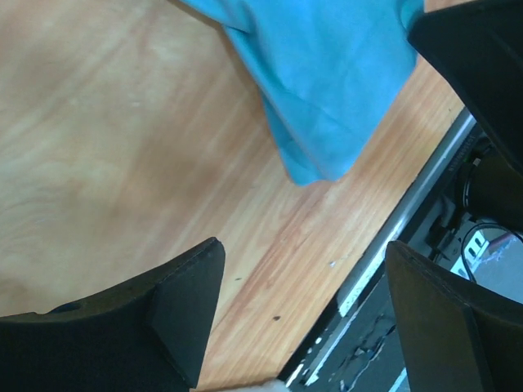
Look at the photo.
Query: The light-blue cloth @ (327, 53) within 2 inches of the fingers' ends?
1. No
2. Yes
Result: 1.
